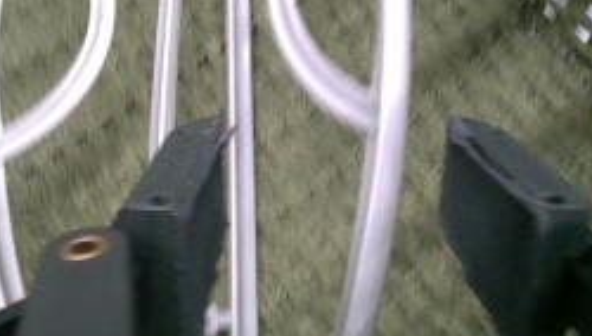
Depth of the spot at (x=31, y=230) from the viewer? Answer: 206 millimeters
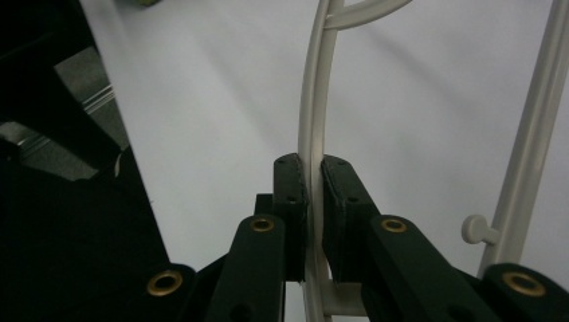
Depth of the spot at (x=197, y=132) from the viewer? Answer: 239 millimeters
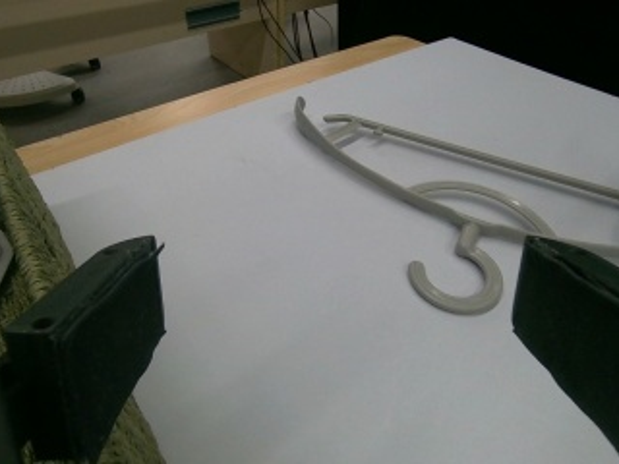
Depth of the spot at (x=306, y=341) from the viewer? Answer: 261 millimeters
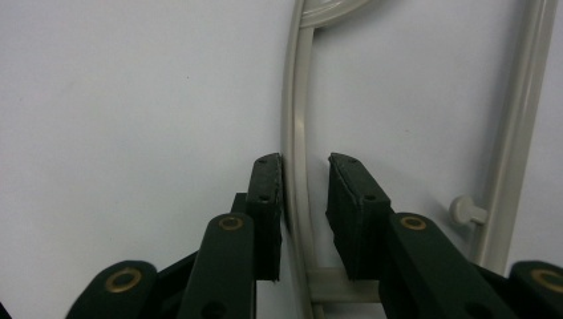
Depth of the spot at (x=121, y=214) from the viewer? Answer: 112 millimeters
